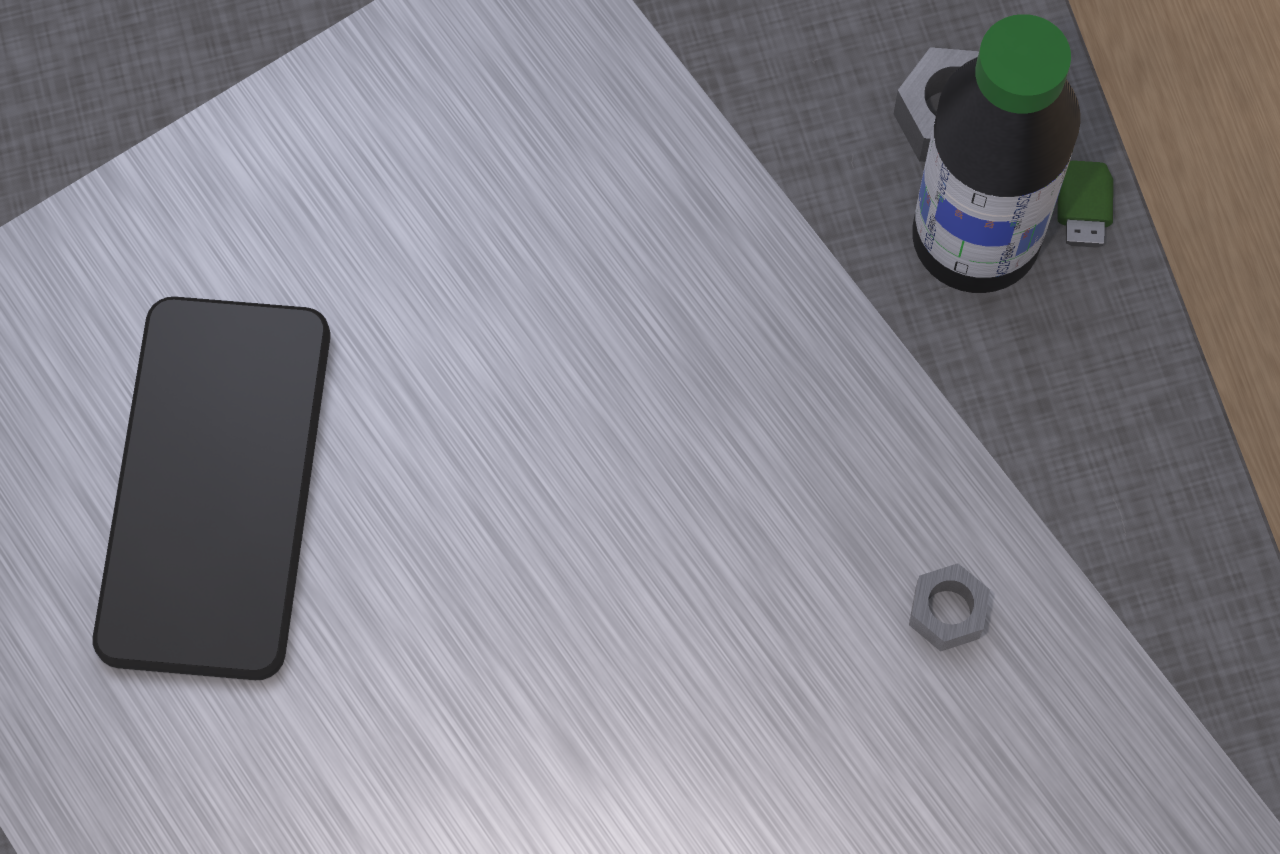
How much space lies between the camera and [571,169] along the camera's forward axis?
1.016 metres

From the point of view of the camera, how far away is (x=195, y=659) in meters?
0.943

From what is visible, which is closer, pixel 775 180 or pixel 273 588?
pixel 273 588

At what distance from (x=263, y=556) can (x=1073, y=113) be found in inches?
12.85

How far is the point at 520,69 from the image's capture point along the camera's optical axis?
1.031 meters

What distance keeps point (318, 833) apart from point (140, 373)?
0.185 m

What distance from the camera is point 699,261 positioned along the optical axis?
1003 mm

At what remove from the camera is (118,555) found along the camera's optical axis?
37.64 inches

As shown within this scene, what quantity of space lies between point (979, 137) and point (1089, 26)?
1072 millimetres

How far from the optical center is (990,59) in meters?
0.871

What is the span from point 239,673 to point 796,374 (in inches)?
9.12

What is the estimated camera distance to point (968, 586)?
0.944 meters

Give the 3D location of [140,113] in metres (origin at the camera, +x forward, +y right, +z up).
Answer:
(1.026, -0.193, 0.121)

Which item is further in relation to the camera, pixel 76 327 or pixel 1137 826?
pixel 76 327

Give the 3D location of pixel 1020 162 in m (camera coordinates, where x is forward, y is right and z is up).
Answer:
(0.898, 0.129, 0.090)

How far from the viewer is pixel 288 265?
3.292 ft
